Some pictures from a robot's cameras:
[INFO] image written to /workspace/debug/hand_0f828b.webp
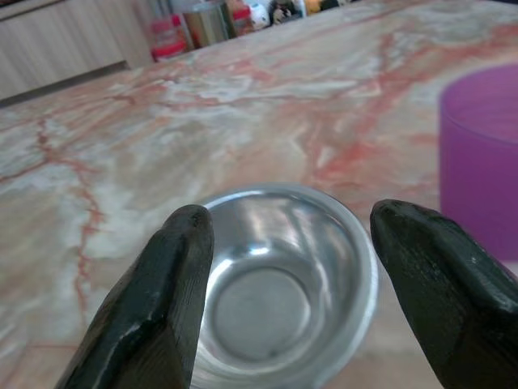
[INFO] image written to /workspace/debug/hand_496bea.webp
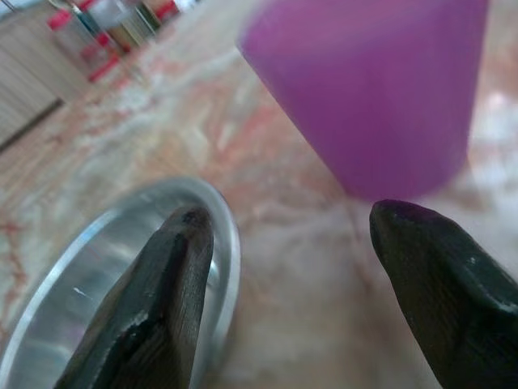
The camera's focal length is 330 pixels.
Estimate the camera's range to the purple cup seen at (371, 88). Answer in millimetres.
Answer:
85 mm
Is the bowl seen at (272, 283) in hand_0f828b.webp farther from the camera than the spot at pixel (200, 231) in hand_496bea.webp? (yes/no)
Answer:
Yes
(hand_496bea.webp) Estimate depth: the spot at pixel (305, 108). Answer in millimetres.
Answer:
101 mm
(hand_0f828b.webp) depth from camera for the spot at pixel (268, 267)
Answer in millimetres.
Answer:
199 mm
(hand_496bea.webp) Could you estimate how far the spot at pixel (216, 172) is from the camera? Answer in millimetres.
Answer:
221 mm
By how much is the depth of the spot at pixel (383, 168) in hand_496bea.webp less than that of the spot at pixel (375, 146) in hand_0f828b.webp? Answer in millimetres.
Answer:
161 mm
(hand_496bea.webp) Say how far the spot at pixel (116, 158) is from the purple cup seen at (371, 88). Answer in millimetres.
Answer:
301 mm
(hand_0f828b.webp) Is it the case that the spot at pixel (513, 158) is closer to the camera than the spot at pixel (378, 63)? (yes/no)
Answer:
Yes
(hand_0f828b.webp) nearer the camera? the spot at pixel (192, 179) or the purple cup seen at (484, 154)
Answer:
The purple cup seen at (484, 154)
